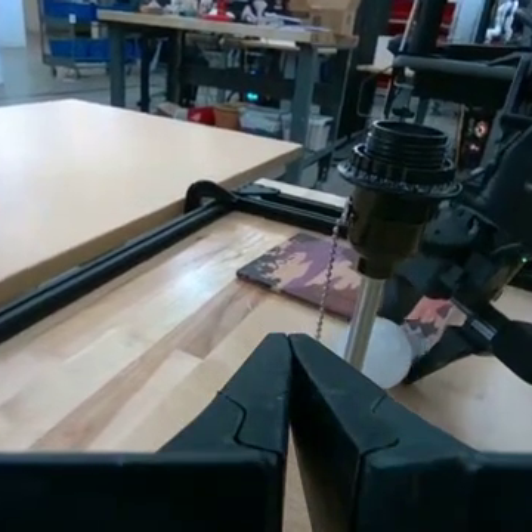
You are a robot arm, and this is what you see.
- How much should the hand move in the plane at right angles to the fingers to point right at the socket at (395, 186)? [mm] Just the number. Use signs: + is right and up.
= 50, 21
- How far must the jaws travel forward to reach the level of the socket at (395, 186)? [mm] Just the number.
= 98
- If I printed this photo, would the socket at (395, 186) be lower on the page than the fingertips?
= no
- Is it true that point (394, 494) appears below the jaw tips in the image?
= yes
